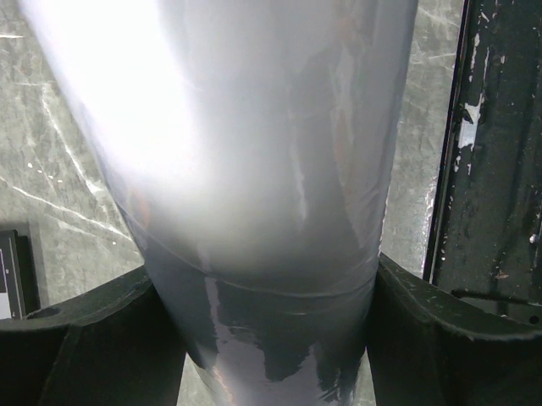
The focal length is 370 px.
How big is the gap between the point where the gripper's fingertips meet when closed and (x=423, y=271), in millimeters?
157

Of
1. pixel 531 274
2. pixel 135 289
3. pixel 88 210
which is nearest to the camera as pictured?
pixel 135 289

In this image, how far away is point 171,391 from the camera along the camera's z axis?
0.11 m

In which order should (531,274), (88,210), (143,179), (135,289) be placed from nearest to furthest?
(143,179), (135,289), (531,274), (88,210)

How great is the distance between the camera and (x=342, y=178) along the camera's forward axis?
6.4cm

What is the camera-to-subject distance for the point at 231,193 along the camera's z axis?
6.2 cm

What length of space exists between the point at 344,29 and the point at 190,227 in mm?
41

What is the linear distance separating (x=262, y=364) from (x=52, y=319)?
47 millimetres

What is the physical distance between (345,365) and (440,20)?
238 millimetres

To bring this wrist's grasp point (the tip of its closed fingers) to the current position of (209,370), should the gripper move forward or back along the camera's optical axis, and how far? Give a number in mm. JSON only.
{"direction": "back", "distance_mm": 48}

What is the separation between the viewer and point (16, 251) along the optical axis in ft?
0.99

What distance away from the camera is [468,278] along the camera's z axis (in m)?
0.25

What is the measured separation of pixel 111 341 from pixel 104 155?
39 mm

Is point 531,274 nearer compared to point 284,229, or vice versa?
point 284,229

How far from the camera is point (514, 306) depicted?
0.24 metres

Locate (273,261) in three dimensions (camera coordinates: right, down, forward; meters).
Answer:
(0.001, 0.011, 0.070)

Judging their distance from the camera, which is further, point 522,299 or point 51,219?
point 51,219

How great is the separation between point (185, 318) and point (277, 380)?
0.095 feet

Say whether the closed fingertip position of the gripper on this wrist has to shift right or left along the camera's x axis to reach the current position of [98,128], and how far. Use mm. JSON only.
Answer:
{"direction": "left", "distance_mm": 32}

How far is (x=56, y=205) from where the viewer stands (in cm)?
31.2

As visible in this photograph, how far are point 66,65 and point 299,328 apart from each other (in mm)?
67

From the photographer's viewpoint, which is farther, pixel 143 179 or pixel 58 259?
pixel 58 259

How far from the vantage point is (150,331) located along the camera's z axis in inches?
3.81

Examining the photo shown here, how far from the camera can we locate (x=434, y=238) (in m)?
0.26

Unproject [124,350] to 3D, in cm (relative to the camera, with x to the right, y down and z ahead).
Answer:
(-3.2, 3.3, 8.3)

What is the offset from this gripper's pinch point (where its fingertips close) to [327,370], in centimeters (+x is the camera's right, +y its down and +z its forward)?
(1.1, 2.7, -5.0)

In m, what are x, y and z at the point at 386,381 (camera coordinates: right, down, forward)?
(0.033, 0.050, 0.100)
